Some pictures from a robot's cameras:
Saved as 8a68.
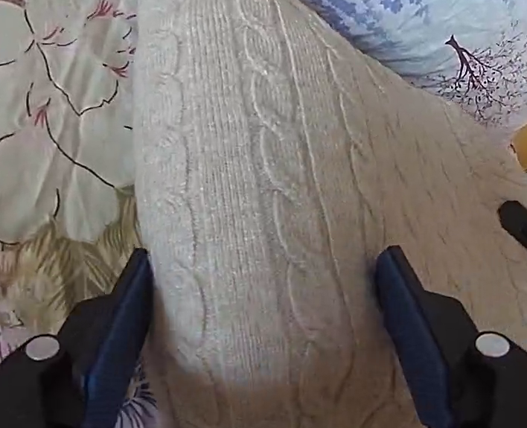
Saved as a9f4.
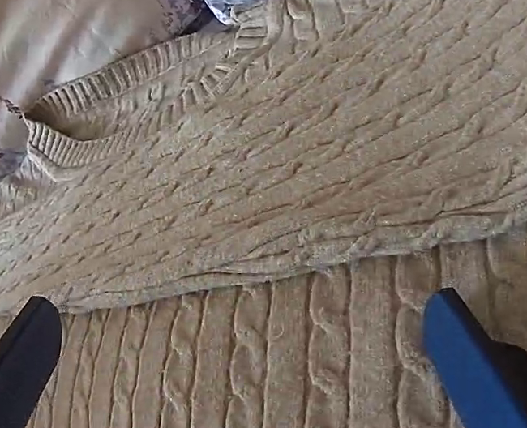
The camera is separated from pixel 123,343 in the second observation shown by seven inches.
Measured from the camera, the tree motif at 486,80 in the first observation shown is twelve inches away.
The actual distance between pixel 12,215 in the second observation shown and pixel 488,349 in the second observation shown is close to thirteen inches.
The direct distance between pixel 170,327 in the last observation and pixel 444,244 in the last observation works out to four inches.
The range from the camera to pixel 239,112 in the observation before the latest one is five inches.
